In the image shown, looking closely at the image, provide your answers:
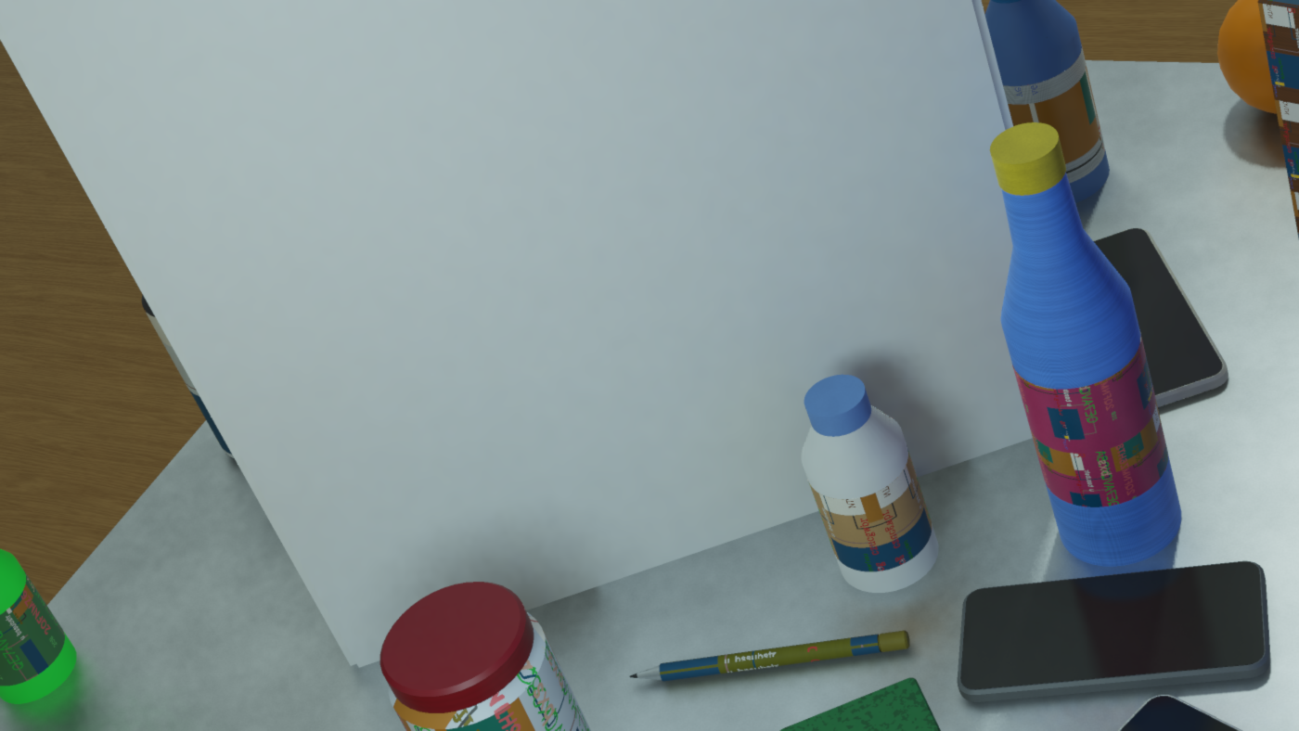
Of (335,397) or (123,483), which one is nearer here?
(335,397)

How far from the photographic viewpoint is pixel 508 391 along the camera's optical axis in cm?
113.6

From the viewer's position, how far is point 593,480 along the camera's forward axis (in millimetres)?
1176

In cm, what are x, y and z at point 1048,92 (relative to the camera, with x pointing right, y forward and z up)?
(22.4, 129.9, 15.3)

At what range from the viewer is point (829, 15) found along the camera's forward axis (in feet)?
3.417

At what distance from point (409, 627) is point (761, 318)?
0.767 ft

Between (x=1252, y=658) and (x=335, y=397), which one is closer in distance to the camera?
(x=1252, y=658)

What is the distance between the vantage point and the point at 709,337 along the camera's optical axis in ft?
3.723

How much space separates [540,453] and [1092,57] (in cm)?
188.4

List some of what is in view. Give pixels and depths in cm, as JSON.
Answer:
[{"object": "phone", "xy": [1114, 632], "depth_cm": 107.1}, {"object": "jar", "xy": [476, 665], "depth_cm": 100.9}]

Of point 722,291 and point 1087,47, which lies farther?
point 1087,47

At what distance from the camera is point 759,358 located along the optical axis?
1147 mm

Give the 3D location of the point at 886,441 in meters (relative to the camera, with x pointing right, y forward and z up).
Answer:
(0.113, 1.107, -0.036)

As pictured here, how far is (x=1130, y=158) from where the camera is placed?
4.471ft

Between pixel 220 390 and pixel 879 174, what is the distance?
0.331 metres

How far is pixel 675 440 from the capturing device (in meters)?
1.169

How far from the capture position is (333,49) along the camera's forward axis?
1015 millimetres

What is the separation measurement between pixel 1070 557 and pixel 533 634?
10.88 inches
